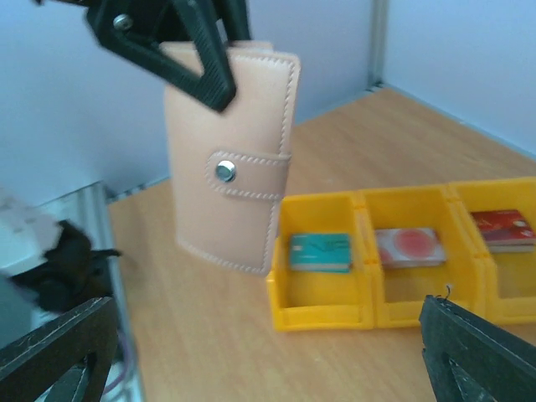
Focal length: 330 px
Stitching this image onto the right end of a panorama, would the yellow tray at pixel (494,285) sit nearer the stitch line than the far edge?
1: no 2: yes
1

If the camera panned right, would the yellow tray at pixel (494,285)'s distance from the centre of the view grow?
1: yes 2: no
2

